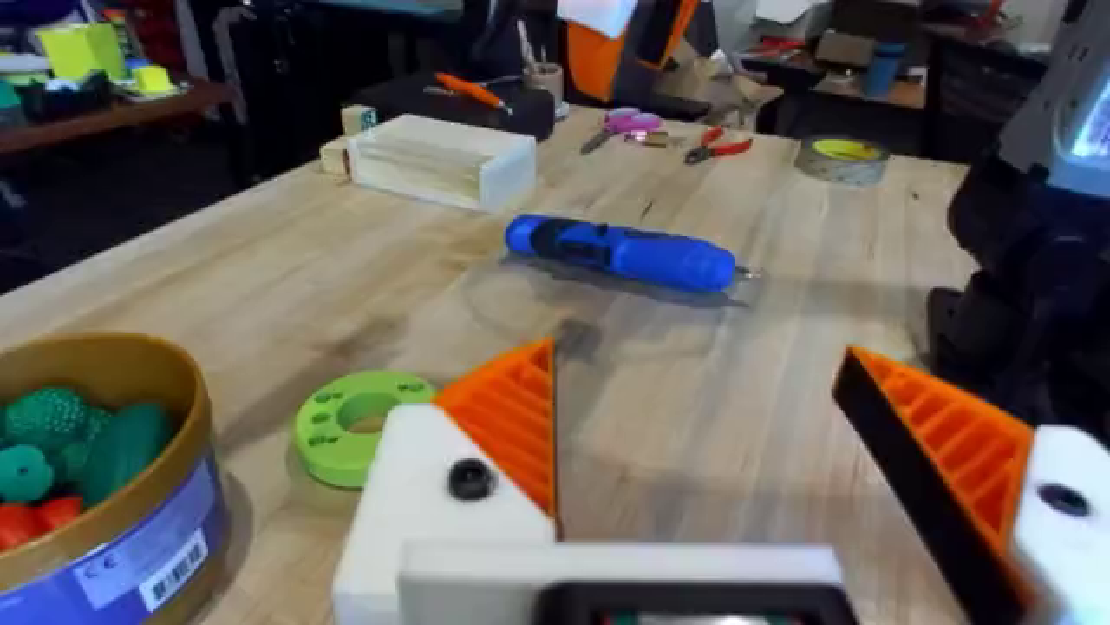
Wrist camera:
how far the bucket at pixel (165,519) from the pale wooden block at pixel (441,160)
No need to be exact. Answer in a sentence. Taking depth into account, the bucket and the pale wooden block are 50cm apart.
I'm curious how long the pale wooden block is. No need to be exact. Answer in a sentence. Judging from the image, the pale wooden block is about 21cm long.
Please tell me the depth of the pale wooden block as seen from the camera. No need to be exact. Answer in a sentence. The estimated depth of the pale wooden block from the camera is 69cm.
